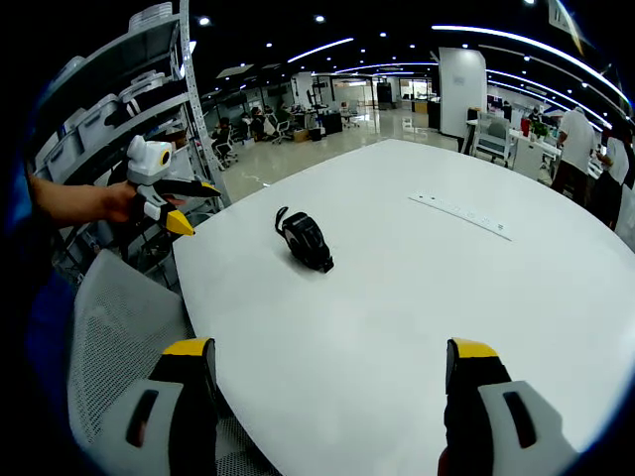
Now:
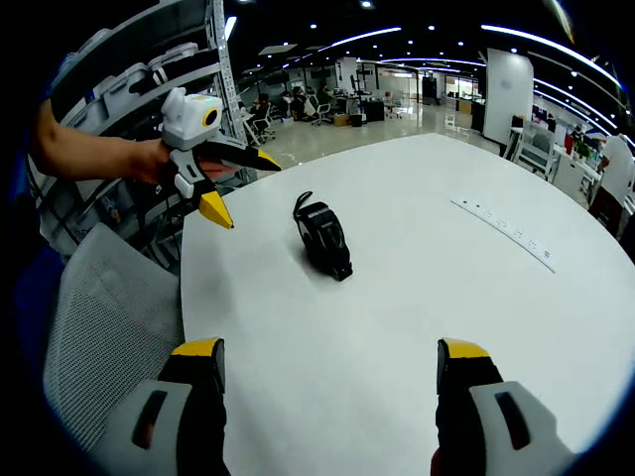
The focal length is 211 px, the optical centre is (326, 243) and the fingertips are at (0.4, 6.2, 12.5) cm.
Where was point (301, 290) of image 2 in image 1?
[293, 285]
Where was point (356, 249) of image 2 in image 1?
[334, 247]
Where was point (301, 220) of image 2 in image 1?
[287, 228]
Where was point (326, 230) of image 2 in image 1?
[309, 233]
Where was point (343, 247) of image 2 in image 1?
[323, 245]
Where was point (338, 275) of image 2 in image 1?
[322, 268]
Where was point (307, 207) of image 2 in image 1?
[290, 217]
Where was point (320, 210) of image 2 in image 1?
[302, 218]
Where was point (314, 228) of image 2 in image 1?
[299, 233]
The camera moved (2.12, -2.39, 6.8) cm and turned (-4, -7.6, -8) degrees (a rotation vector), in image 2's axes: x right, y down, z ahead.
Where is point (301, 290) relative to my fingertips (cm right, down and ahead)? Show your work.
In image 1: (293, 285)
Lens distortion: small
Without the rotation = (293, 285) rotated by (4, 7.6, 8) degrees = (317, 267)
Shift in y = 267 - 290 = -23 px
Pixels from centre = 267 - 243 = 24 px
Depth = (focal length · move down - pixels from centre · move ahead) / shift = (211 · (-2.39) - 24 · 6.8) / (-23) = (-504.29 - 163.2) / (-23) = -667.49 / (-23) = 29.0 cm
Right of the camera ≈ -3.5 cm
Down from the camera ≈ 6.6 cm
From the fingertips = (right, down, depth) - fingertips = (-3.5, 6.6, 29.0) - (0.4, 6.2, 12.5) = (-3.9, 0.4, 16.5) cm
Between the fingers? no
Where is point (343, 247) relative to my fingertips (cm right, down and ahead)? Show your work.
In image 1: (323, 245)
Lens distortion: small
Without the rotation = (323, 245) rotated by (4, 7.6, 8) degrees = (352, 232)
Shift in y = 232 - 247 = -15 px
Pixels from centre = 232 - 243 = -11 px
Depth = (focal length · move down - pixels from centre · move ahead) / shift = (211 · (-2.39) - (-11) · 6.8) / (-15) = (-504.29 - (-74.8)) / (-15) = -429.49 / (-15) = 28.6 cm
Right of the camera = (x - centre x) · depth / focal length = (343 - 326) · 28.6 / 211 = 2.3 cm
Down from the camera = (y - centre y) · depth / focal length = (247 - 243) · 28.6 / 211 = 0.5 cm
From the fingertips = (right, down, depth) - fingertips = (2.3, 0.5, 28.6) - (0.4, 6.2, 12.5) = (1.9, -5.7, 16.1) cm
Between the fingers? no
